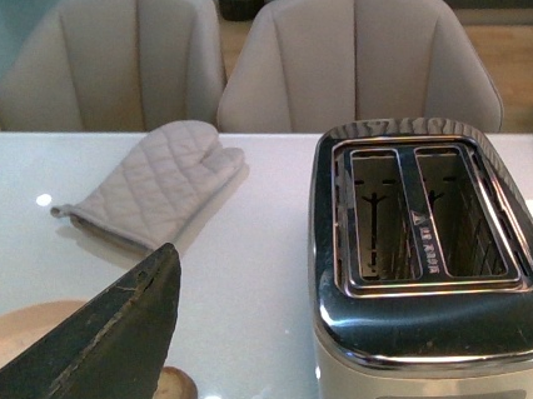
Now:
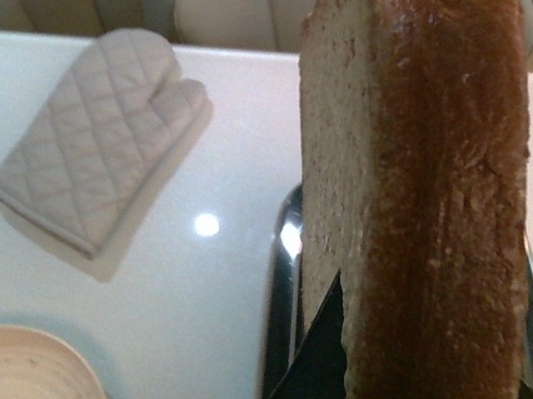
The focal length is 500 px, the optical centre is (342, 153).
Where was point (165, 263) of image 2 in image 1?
[214, 264]
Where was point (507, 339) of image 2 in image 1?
on the gripper
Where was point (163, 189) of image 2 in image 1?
[210, 219]
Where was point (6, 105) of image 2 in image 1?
[84, 175]
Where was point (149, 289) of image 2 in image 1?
[201, 282]
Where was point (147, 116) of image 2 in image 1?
[198, 168]
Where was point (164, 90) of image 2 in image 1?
[211, 155]
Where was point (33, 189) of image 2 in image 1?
[110, 211]
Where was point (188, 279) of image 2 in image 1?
[233, 274]
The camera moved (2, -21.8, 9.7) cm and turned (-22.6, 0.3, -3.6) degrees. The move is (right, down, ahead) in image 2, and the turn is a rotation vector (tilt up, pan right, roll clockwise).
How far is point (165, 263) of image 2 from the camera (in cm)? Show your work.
Same point in image 1: (214, 264)
Lens distortion: small
Without the rotation = (214, 264) rotated by (22.6, -0.3, 3.6) degrees = (211, 56)
Disparity in y = 56 - 263 = -207 px
Pixels from centre = 56 - 153 = -97 px
Depth = (focal length * move down - pixels from centre * move ahead) / disparity = (500 * (-21.8) - (-97) * 9.7) / (-207) = (-10900 - (-940.9)) / (-207) = -9959.1 / (-207) = 48.1 cm
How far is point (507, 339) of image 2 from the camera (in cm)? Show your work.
Same point in image 1: it moves with the camera, so can't triangulate
Estimated depth: about 5.9 cm
